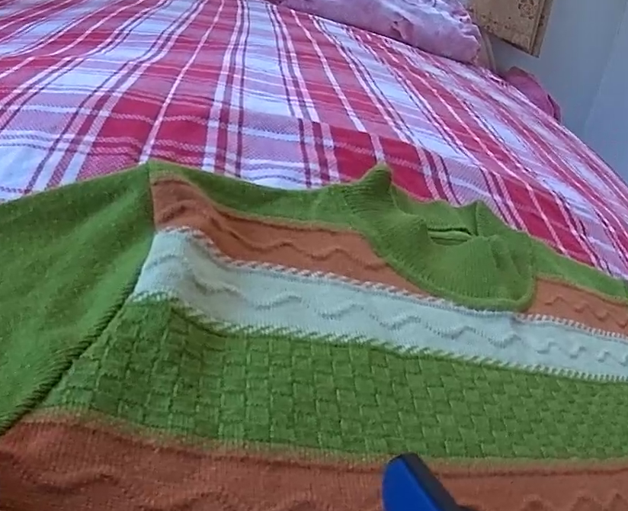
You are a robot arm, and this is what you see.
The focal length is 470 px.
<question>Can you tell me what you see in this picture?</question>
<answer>A knitted sweater with green, orange and pale bands is spread out on a bed with a red, pink and white plaid cover, with a blue and black tip poking in at the bottom edge.</answer>
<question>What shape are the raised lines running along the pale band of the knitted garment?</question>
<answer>They are wavy, like a gentle zigzag.</answer>
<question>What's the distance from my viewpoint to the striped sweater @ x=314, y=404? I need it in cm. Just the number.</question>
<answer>15.0</answer>
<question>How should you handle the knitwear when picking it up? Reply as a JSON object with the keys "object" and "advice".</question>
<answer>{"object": "knitted sweater", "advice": "Grip a thick fold of the fabric gently and lift slowly, so the knit doesn't stretch or snag."}</answer>
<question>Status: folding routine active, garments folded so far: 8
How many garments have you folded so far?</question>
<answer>I have folded 8 garments so far.</answer>
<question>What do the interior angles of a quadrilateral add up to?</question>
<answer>They add up to 360 degrees.</answer>
